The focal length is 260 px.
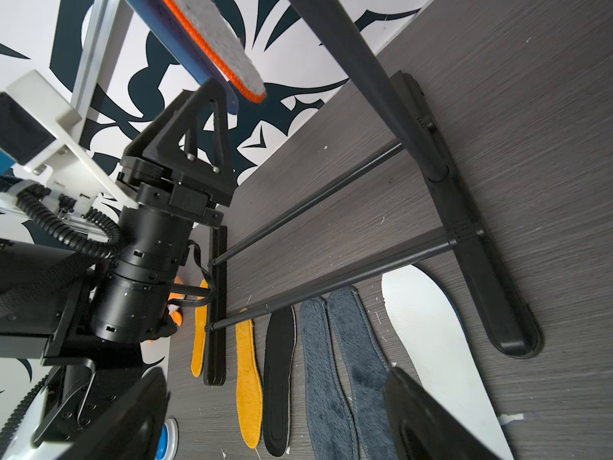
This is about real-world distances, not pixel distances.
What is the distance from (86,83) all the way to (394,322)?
2.154 feet

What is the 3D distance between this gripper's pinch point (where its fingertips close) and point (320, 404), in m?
0.367

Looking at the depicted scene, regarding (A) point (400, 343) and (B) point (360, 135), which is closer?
(A) point (400, 343)

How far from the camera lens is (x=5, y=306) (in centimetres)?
14.2

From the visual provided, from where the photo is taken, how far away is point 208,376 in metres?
0.563

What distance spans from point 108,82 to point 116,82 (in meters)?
0.014

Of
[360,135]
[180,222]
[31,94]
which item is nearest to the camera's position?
[31,94]

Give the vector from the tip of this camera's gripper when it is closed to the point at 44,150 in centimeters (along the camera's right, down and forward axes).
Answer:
(-15.0, -9.6, 4.6)

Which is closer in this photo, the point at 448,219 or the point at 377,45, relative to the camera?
the point at 448,219

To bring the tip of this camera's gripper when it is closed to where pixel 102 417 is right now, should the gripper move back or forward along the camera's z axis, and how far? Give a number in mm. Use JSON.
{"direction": "back", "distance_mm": 35}

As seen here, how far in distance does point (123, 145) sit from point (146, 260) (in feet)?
1.869

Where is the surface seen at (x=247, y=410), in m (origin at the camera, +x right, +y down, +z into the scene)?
(-0.120, 0.335, 0.499)

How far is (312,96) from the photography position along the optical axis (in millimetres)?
592

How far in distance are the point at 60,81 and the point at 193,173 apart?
20.75 inches

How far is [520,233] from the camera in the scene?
301 millimetres

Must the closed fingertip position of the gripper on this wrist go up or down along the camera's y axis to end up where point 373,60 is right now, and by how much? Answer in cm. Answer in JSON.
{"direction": "up", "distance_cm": 16.6}

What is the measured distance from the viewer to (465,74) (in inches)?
15.16

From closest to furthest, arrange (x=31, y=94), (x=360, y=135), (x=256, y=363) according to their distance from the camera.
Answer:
(x=31, y=94) < (x=360, y=135) < (x=256, y=363)

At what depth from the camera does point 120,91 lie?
497mm

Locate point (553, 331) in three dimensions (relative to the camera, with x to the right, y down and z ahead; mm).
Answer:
(231, 90, 268)

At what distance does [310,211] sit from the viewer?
1.729 feet

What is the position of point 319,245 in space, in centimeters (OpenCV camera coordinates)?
(2.1, 2.8, 48.9)

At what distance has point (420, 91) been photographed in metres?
0.414

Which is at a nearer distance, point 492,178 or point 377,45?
point 492,178

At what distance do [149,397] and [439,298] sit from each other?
32.7 cm

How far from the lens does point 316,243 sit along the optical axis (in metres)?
0.494

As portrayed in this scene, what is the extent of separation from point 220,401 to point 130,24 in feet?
2.375
